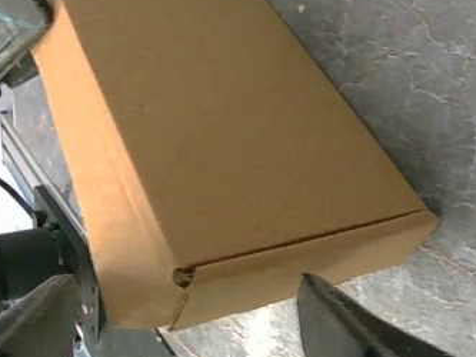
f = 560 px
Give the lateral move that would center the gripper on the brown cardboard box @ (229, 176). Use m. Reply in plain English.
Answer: Compared with the fingertips, the brown cardboard box @ (229, 176) sits off to the side by 0.012 meters to the right.
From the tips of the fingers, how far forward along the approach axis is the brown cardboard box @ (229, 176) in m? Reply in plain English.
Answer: Along the tool axis, the brown cardboard box @ (229, 176) sits beyond the tool tip by 0.024 meters.
